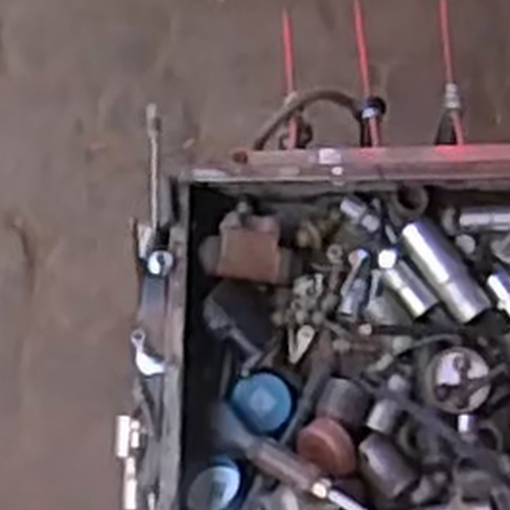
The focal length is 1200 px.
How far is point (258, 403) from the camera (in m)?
0.767
